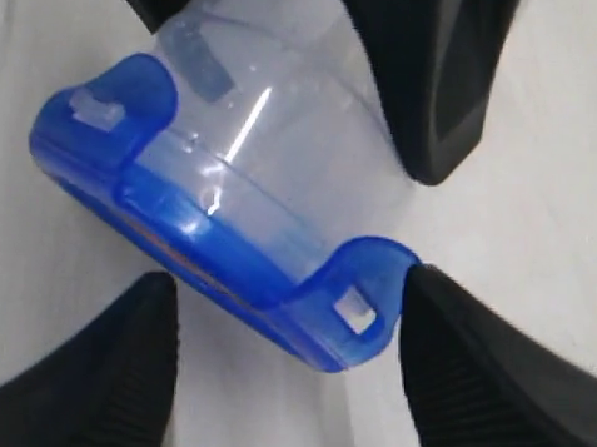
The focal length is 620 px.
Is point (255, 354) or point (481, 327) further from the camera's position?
point (255, 354)

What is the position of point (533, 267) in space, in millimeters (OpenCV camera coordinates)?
(85, 15, 233)

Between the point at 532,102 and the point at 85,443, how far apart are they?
0.24 metres

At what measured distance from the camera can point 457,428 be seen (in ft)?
0.31

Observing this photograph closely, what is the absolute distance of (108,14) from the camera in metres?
0.24

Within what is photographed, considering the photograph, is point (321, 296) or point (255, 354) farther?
point (255, 354)

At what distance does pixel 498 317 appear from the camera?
98mm

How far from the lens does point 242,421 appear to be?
0.640 ft

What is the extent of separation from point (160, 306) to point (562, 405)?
2.40 inches

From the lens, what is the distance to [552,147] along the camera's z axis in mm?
257

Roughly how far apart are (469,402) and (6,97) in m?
0.20

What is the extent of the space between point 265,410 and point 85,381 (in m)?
0.13

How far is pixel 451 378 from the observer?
3.77 inches

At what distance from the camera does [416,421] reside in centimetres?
11.7

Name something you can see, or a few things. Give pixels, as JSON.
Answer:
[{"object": "lid", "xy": [208, 233]}]

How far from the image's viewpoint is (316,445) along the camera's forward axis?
0.643ft

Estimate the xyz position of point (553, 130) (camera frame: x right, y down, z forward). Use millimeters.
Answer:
(105, -39, 260)

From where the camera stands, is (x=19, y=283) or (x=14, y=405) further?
(x=19, y=283)
